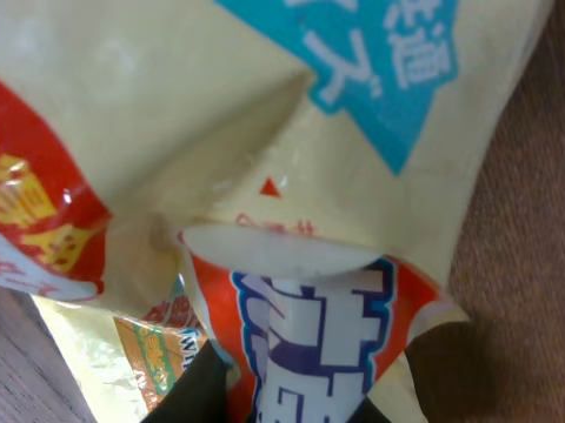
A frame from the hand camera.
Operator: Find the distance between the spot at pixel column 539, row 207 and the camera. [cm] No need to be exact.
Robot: About 11 centimeters from the camera.
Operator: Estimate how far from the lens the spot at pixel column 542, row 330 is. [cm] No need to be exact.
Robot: Somewhere near 13 centimeters.
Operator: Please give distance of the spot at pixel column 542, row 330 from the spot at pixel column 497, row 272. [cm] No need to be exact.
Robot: 3 centimeters
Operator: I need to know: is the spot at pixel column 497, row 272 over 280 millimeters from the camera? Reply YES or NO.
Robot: NO
